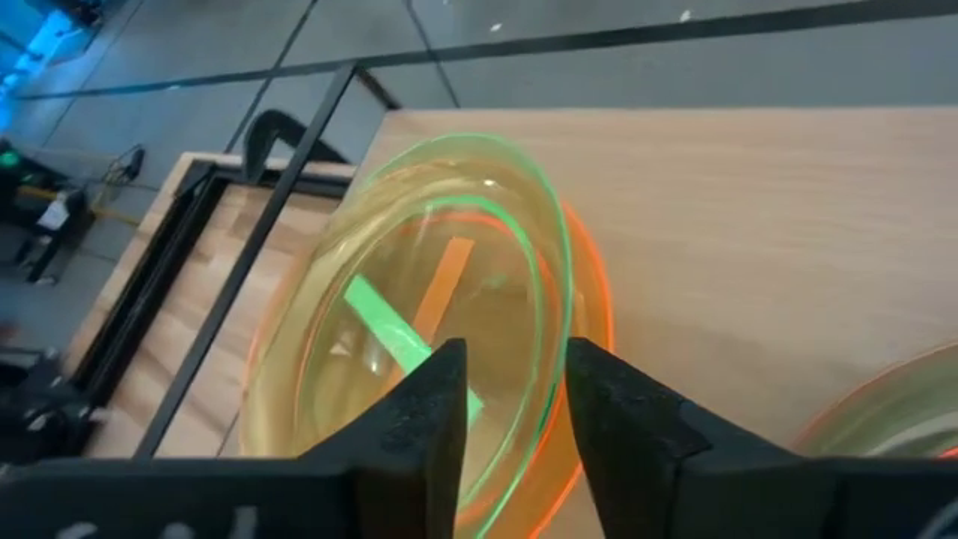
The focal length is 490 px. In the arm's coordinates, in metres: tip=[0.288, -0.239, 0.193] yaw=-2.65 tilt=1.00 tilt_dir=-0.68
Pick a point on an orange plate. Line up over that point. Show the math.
Orange plate: pixel (595, 309)
Where the gripper would land: (594, 405)
Error right in the picture ≈ 0.005 m
Error up in the picture ≈ 0.028 m
Picture right, in the arm's axes = (cos(yaw), sin(yaw)) = (cos(-2.65), sin(-2.65)) = (-0.882, -0.472)
Picture up, in the arm's axes = (-sin(yaw), cos(yaw)) = (0.472, -0.882)
Move = error right × picture right + error up × picture up = 0.005 × (-0.882, -0.472) + 0.028 × (0.472, -0.882) = (0.009, -0.027) m
Goal = tip + move = (0.288, -0.239) + (0.009, -0.027) = (0.297, -0.266) m
Length of the move = √(0.009² + (-0.027)²) = 0.028 m
Lined up to begin with (within 0.02 m)? 0.028 ≥ 0.02, so no
